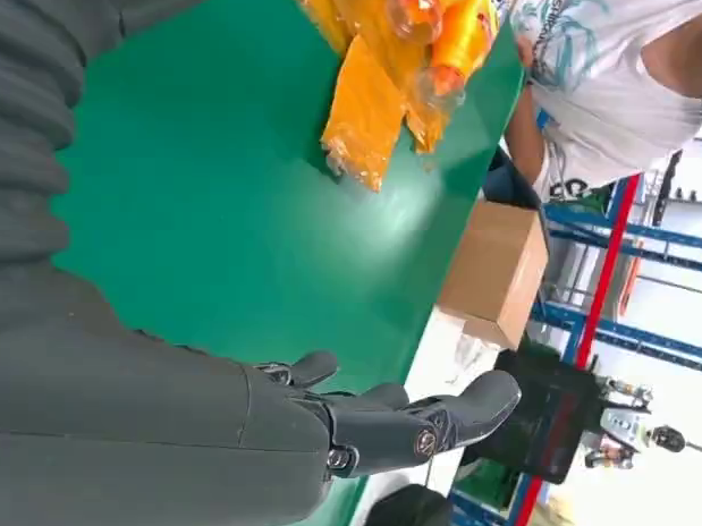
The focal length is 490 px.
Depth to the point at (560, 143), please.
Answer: From the look of it, the point at (560, 143) is 36.0 inches from the camera.
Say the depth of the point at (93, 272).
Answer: The distance from the camera to the point at (93, 272) is 14.0 inches.
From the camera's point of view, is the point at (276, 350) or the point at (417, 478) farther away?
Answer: Between the point at (276, 350) and the point at (417, 478), the one that lies farther from the camera is the point at (417, 478).
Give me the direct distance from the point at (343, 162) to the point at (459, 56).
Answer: The straight-line distance between the point at (343, 162) and the point at (459, 56) is 8.6 inches.
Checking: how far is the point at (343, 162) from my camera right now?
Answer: Measured from the camera, the point at (343, 162) is 20.1 inches away.
